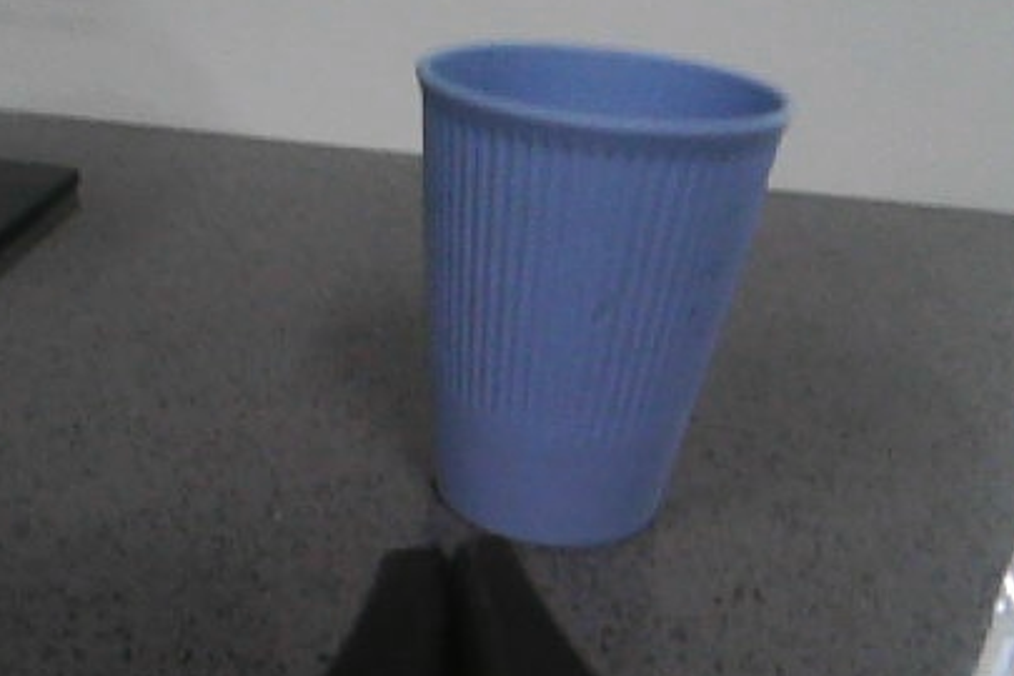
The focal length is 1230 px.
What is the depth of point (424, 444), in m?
0.325
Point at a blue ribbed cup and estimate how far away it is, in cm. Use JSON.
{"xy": [599, 291], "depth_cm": 24.3}
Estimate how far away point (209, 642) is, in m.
0.245
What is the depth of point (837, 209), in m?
0.568
